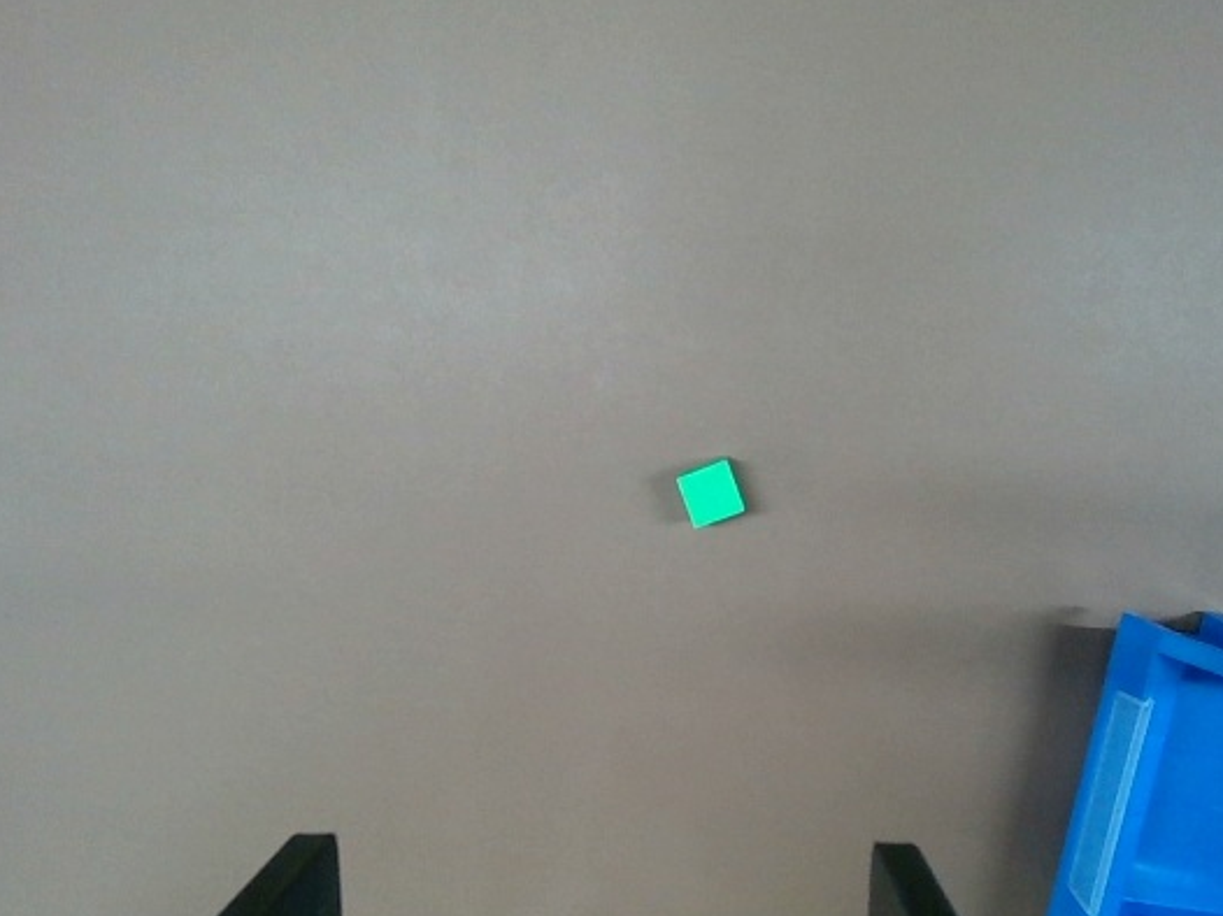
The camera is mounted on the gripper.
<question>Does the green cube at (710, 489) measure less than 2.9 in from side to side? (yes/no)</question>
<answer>yes</answer>
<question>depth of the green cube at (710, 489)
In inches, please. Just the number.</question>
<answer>23.3</answer>
